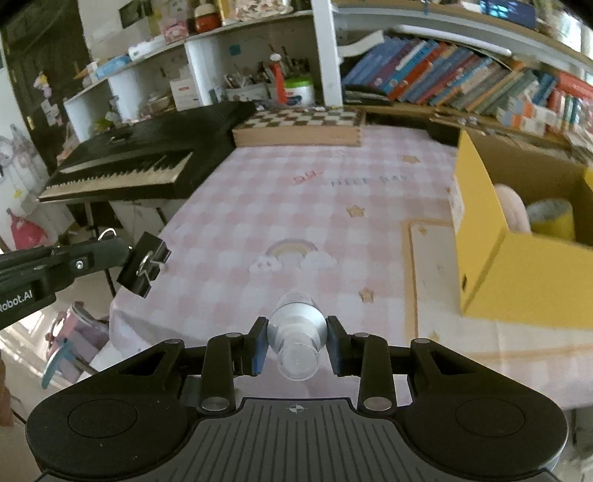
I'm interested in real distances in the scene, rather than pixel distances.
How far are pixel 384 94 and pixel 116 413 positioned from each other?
75.8 centimetres

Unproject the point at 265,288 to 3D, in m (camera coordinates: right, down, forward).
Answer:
(-0.037, 0.035, 0.308)

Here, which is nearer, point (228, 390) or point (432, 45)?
point (228, 390)

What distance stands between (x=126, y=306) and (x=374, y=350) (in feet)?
1.123

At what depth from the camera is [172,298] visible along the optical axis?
1.027 ft

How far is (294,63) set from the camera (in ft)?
2.372

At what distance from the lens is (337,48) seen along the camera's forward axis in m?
0.522

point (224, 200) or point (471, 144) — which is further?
point (224, 200)

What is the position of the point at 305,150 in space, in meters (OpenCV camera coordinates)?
(0.015, -0.217, 0.539)

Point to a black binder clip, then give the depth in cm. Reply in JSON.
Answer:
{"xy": [145, 265], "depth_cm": 16.1}

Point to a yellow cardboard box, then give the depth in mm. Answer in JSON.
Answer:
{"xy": [519, 274], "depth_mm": 180}

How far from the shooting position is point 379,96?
60.1 cm

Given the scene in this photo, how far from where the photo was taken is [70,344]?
0.396 m

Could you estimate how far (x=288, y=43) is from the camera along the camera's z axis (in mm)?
710

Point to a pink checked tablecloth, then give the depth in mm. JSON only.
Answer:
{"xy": [282, 193], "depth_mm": 436}

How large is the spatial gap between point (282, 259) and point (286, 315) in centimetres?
21.7

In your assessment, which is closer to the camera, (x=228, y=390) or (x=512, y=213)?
(x=228, y=390)

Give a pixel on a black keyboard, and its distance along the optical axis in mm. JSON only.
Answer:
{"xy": [141, 163], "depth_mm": 616}

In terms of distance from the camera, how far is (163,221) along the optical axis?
46.08 inches

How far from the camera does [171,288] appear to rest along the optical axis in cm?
32.4

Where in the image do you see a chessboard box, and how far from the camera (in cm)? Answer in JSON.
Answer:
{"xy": [300, 128], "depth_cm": 53.1}

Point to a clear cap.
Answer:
[297, 338]

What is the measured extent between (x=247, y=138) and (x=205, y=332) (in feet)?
1.513
